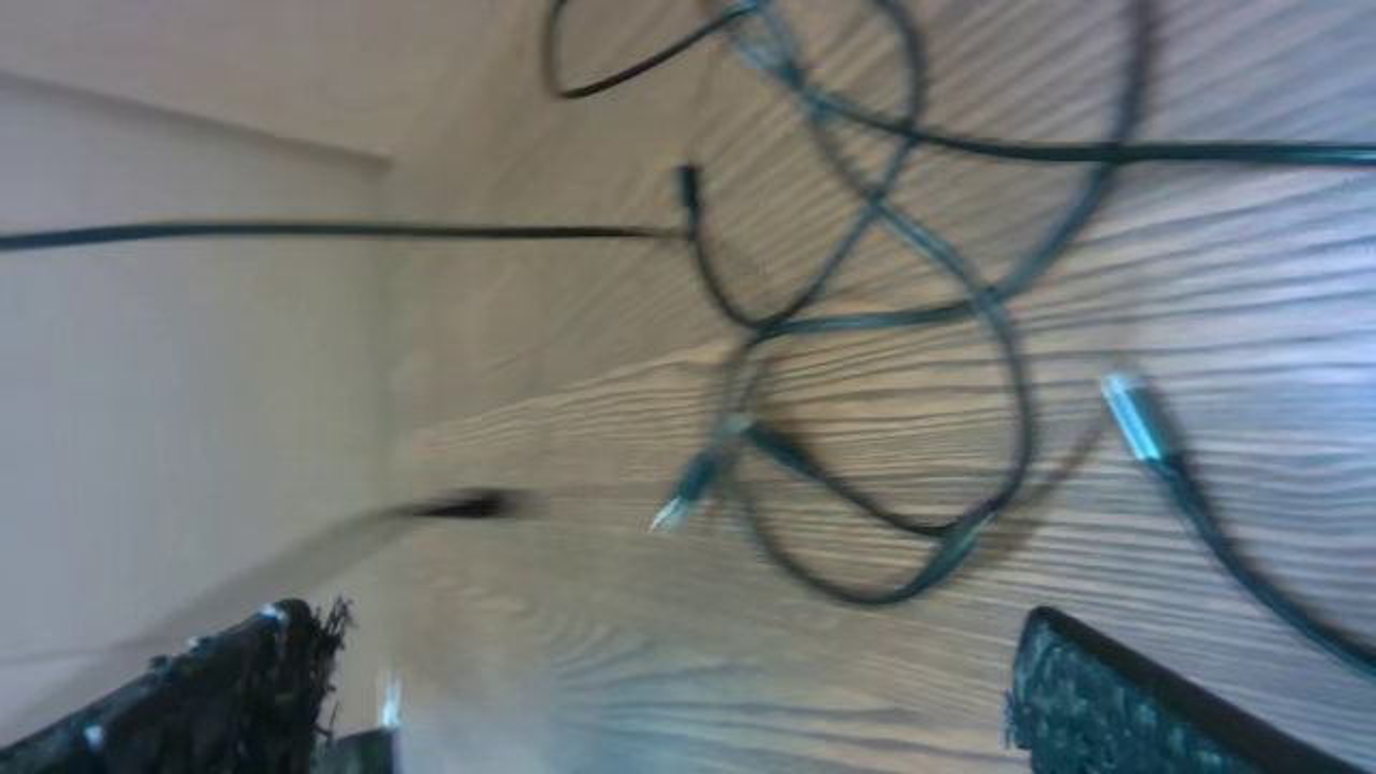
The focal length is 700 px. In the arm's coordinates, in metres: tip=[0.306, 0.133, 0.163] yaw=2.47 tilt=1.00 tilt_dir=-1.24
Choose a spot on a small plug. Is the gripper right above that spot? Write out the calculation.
Small plug: at (699, 471)
Spot straight below the gripper: (1169, 523)
Offset right in the picture ≈ -0.223 m
Offset up in the picture ≈ 0.000 m
Picture right, in the arm's axes = (cos(yaw), sin(yaw)) = (cos(2.47), sin(2.47)) = (-0.783, 0.622)
Picture up, in the arm's axes = (-sin(yaw), cos(yaw)) = (-0.622, -0.783)
Move = offset right × picture right + offset up × picture up = -0.223 × (-0.783, 0.622) + 0.000 × (-0.622, -0.783) = (0.175, -0.139) m
Goal = tip + move = (0.306, 0.133) + (0.175, -0.139) = (0.481, -0.006) m
Distance to move = √(0.175² + (-0.139)²) = 0.223 m
Lined up (within 0.02 m)? 0.223 ≥ 0.02, so no
